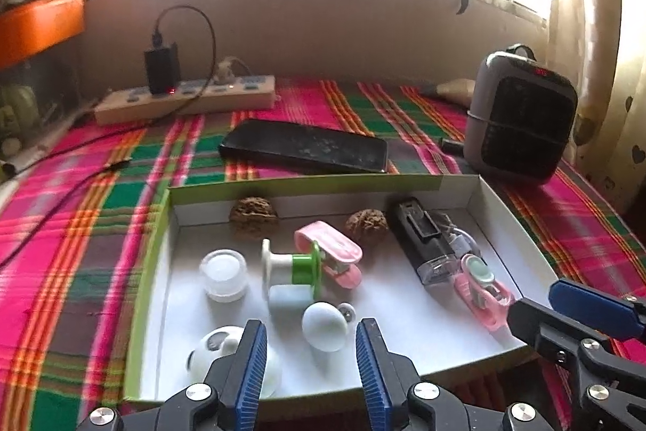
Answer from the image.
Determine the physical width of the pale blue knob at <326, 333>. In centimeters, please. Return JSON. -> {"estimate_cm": 2.3}
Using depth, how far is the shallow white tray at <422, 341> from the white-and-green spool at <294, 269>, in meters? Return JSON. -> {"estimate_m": 0.083}
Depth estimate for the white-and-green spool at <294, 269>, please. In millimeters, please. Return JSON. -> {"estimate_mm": 176}
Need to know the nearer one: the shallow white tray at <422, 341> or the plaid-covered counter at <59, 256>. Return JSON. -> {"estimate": "shallow white tray"}
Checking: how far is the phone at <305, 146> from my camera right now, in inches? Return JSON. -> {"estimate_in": 11.9}
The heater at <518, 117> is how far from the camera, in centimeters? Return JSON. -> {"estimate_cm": 25.4}
